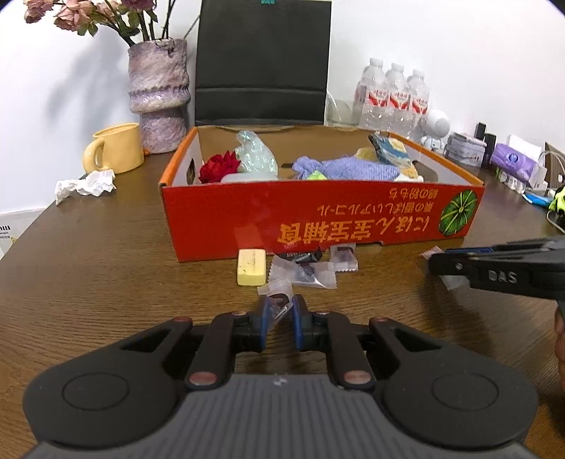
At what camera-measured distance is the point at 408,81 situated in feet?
1.78

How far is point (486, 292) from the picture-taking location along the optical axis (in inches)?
7.62

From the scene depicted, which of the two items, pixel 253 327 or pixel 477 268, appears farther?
pixel 477 268

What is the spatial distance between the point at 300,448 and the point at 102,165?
19.69 inches

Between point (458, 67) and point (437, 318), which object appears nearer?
point (437, 318)

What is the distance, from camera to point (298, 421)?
0.04m

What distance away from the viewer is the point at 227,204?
0.19 m

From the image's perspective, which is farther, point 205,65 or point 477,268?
point 205,65

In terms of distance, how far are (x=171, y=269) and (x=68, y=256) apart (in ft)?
0.42

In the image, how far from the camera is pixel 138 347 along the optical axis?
0.07 m

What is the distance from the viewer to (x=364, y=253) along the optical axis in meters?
0.24

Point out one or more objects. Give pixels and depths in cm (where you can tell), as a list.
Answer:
- clear candy wrapper (277, 300)
- wooden table (106, 253): 22.0 cm

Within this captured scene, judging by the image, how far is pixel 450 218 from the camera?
244 millimetres

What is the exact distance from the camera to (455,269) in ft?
0.56

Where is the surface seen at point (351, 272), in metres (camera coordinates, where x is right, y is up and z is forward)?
(0.059, -0.030, 0.215)

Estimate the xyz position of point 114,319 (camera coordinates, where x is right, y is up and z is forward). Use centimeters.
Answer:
(-12.3, -6.1, 16.0)

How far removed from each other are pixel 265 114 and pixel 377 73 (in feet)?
0.99

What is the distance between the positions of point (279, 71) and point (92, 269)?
0.45 m
